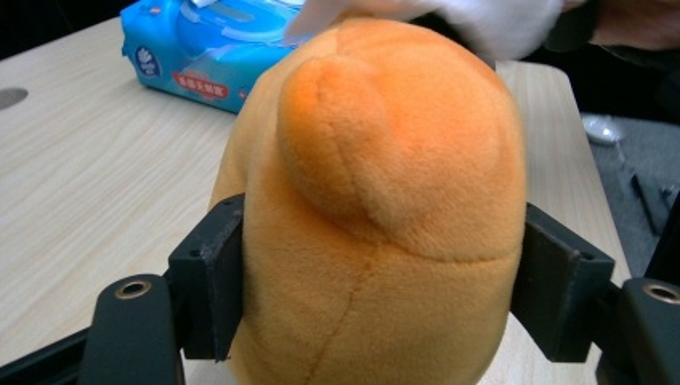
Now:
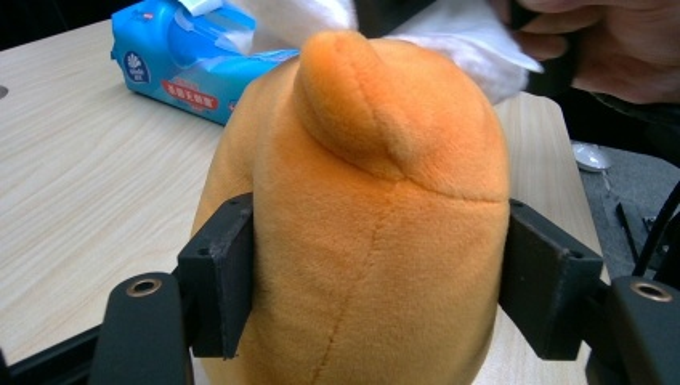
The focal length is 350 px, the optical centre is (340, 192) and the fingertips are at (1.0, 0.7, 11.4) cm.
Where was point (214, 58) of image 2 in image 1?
[222, 47]
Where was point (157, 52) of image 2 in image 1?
[167, 45]
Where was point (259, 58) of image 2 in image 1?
[265, 44]
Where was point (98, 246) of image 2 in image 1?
[126, 231]
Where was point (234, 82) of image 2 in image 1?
[244, 69]
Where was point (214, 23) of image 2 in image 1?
[219, 13]
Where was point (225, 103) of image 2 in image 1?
[235, 91]
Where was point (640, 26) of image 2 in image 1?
out of view
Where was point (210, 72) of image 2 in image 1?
[219, 61]
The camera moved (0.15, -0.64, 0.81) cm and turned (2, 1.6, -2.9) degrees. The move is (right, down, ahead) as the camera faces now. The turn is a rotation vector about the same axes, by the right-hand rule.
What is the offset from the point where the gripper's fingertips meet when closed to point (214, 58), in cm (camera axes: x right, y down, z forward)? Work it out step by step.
Match in image 1: (222, 47)
Lens distortion: small
With the camera's turn undone = (222, 47) rotated by (-2, -1.6, 2.9) degrees = (220, 54)
Parallax in x = 220 - 214 = 6 px, too small to triangulate
Depth ≈ 26.0 cm
Right of the camera ≈ -9.4 cm
Down from the camera ≈ -10.1 cm
From the fingertips = (right, down, depth) - fingertips = (-9.4, -10.1, 26.0) - (1.0, 0.7, 11.4) = (-10.4, -10.8, 14.6) cm
Between the fingers? no
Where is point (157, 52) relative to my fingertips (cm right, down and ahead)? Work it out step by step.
Match in image 1: (167, 45)
Lens distortion: small
With the camera's turn undone = (167, 45) rotated by (-2, -1.6, 2.9) degrees = (165, 48)
Parallax in x = 165 - 157 = 8 px, too small to triangulate
Depth ≈ 27.5 cm
Right of the camera ≈ -14.5 cm
Down from the camera ≈ -11.2 cm
From the fingertips = (right, down, depth) - fingertips = (-14.5, -11.2, 27.5) - (1.0, 0.7, 11.4) = (-15.5, -11.9, 16.1) cm
Between the fingers? no
